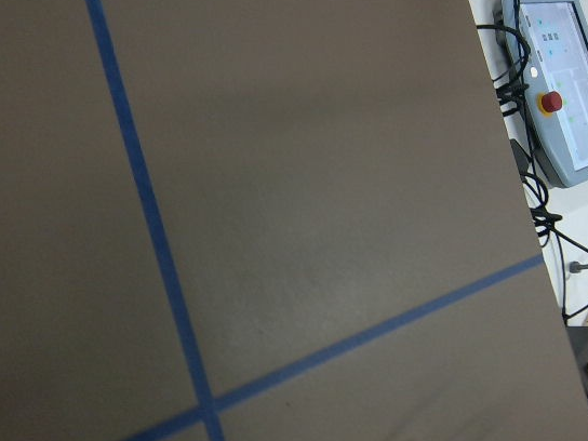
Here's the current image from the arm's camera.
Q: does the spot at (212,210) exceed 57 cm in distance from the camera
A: no
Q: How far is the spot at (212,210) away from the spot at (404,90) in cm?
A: That's roughly 23.2 cm.
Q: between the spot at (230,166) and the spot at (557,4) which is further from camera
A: That's the spot at (557,4).
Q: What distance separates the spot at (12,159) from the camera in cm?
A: Maybe 28.9 cm.
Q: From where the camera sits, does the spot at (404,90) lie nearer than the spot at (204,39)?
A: no
